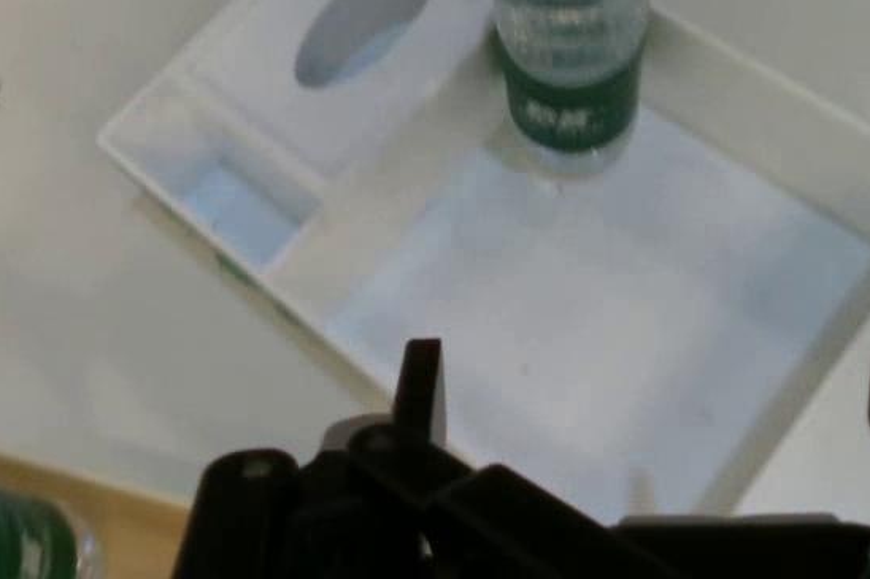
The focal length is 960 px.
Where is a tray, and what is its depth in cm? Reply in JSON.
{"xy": [643, 318], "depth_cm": 43.7}
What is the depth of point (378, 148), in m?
0.407
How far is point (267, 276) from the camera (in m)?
0.388
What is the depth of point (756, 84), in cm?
41.0
